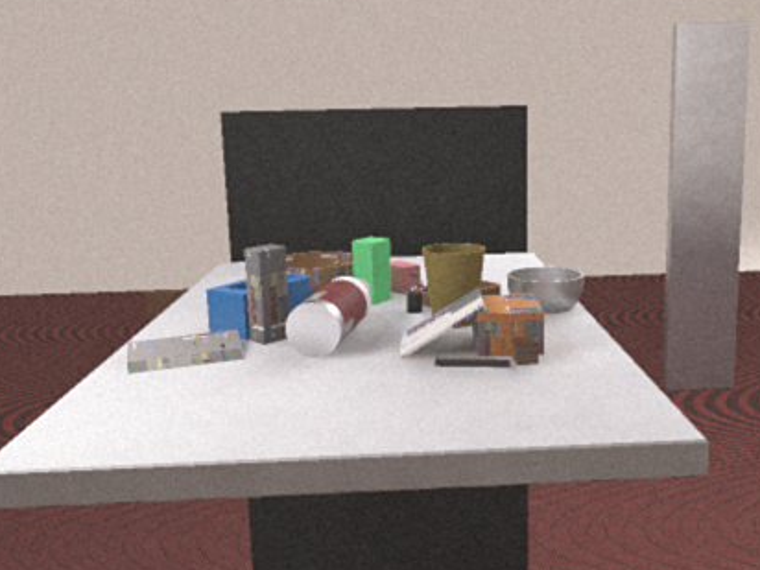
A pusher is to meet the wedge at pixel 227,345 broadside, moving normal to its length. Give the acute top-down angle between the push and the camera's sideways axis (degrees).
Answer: 74°
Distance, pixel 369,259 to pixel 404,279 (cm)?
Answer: 8 cm
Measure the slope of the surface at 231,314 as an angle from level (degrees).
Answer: 90°
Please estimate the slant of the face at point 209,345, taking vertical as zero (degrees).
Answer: 76°
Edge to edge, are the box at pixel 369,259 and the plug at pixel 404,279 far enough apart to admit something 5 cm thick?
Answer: Nope
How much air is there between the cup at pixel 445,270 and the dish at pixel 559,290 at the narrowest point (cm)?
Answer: 5 cm
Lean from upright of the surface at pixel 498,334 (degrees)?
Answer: 0°
